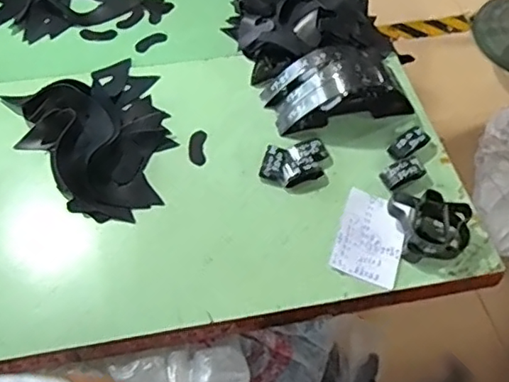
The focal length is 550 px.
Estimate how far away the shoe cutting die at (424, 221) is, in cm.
89.1
